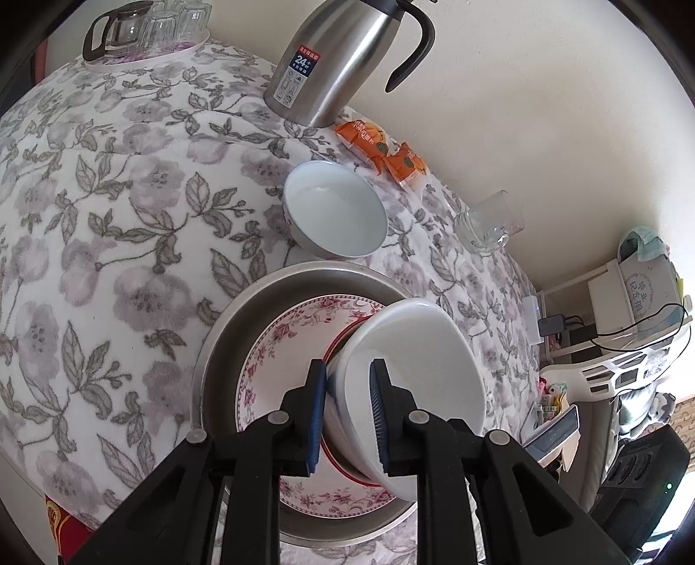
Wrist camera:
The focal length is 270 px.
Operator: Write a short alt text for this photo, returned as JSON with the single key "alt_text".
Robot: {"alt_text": "A black two-fingered gripper at a white bowl above a metal basin on a table with a floral cloth"}
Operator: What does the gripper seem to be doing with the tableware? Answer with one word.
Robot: Stacking
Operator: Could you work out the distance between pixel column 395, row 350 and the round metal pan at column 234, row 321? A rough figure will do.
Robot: Approximately 0.10 m.
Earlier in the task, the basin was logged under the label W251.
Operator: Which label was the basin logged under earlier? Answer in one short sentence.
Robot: The basin was logged under the label W251.
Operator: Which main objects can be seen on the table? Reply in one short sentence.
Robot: The table holds white bowls, a patterned plate, a metal basin, a steel jug, orange packets and some glassware.
